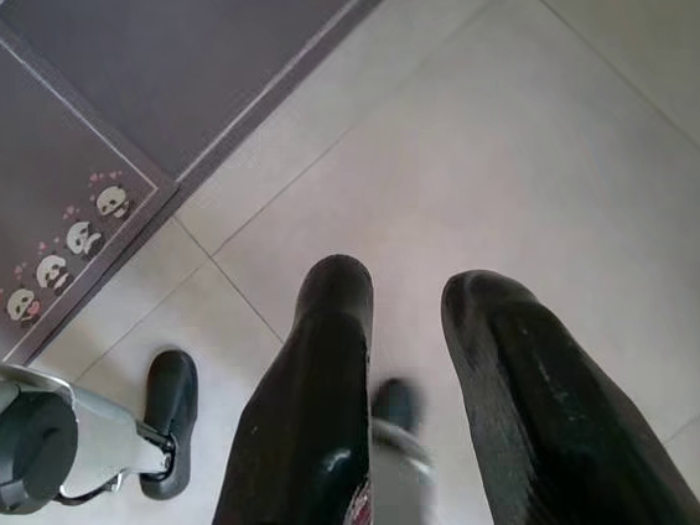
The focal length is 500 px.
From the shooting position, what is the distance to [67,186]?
0.723 metres

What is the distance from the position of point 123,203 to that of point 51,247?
0.403 ft

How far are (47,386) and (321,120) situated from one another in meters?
0.490

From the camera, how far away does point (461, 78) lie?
704 millimetres

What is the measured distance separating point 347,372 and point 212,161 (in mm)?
697

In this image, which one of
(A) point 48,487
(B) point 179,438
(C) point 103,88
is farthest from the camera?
(C) point 103,88

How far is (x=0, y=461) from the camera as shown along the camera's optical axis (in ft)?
1.020

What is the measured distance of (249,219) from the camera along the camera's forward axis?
705 millimetres

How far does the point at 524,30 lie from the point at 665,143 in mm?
246

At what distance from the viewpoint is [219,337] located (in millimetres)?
693

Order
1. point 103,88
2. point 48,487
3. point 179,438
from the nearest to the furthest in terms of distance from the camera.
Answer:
point 48,487 → point 179,438 → point 103,88

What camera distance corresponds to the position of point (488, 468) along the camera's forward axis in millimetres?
80

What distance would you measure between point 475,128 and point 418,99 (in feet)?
0.291

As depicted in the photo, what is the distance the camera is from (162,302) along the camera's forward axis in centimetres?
70.3

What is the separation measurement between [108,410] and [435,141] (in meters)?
0.516

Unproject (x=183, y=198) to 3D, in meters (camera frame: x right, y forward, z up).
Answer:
(-0.237, 0.713, 0.091)

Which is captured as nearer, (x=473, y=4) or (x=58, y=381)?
(x=58, y=381)

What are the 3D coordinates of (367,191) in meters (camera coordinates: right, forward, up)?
(0.024, 0.698, 0.099)

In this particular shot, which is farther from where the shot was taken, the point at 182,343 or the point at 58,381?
the point at 182,343

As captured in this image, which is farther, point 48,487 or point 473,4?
point 473,4

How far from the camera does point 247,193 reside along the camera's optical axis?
27.91 inches

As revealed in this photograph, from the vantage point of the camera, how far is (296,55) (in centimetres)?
72.3

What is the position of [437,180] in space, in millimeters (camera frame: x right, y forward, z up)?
(121, 692, 113)
